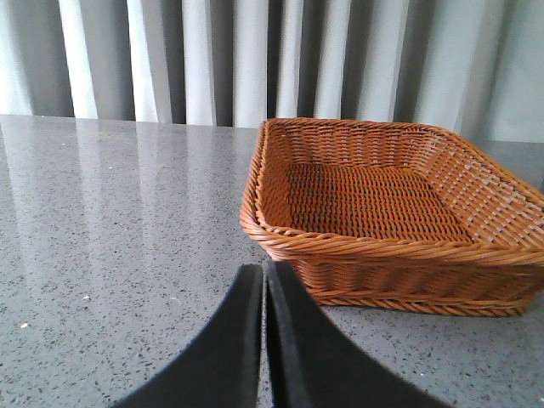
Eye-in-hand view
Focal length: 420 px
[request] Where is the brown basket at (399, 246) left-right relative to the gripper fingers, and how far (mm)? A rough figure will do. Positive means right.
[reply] +81
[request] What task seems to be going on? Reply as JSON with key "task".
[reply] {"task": "unclear; the gripper is near a wicker basket"}
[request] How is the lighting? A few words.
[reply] Bright and fairly even
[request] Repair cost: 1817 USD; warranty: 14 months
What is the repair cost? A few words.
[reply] 1817 USD
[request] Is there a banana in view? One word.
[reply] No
